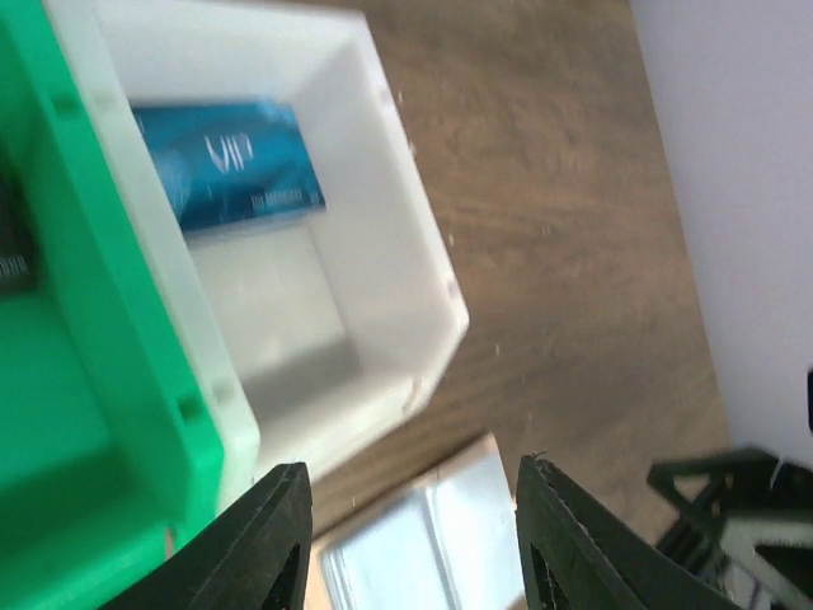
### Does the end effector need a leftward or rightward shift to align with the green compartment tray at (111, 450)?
left

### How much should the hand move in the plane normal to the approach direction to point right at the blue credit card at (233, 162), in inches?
left 3.1 in / up 1.5 in

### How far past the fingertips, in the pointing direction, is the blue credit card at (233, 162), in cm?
about 15.1 cm

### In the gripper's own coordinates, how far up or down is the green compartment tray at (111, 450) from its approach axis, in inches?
down 2.2 in

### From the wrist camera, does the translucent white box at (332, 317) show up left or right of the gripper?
left

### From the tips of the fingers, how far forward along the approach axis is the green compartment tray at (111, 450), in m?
about 0.077 m

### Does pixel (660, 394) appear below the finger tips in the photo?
no

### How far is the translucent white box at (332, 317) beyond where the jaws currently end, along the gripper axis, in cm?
about 17.1 cm

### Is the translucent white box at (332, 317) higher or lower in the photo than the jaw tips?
higher

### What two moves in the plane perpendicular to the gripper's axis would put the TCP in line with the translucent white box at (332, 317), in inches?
left 1.7 in / down 1.8 in

